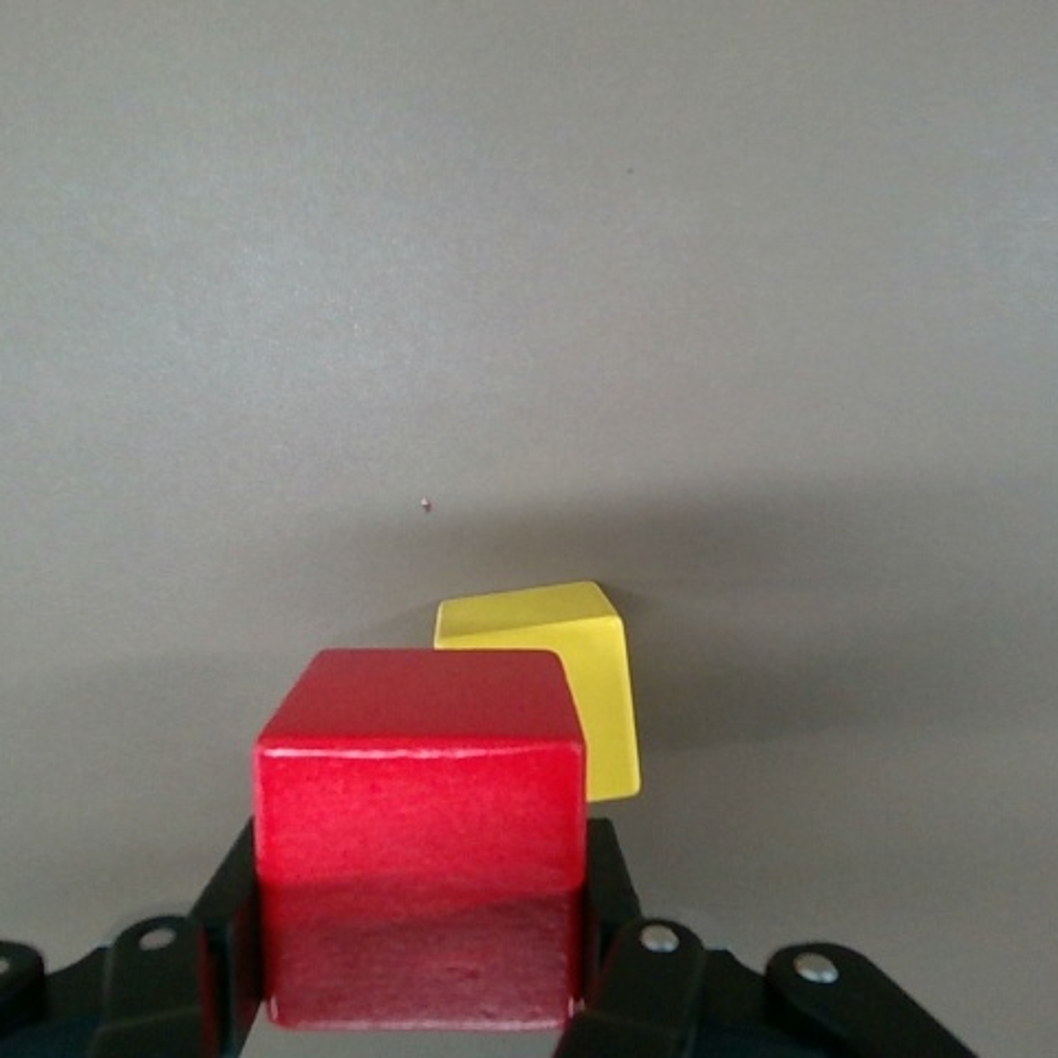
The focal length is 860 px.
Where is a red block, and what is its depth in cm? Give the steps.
Location: (419, 772)
Endpoints: (256, 839), (583, 839)
Apparent span = 583 - 256 = 327 px
Real span: about 5.2 cm
Depth = focal length * real span / apparent span = 860 * 5.2 / 327 = 13.7 cm
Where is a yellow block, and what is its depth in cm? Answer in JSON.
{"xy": [567, 618], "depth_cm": 22.2}
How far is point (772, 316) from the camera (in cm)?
25.4
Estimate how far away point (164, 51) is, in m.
0.24
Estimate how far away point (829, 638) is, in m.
0.27
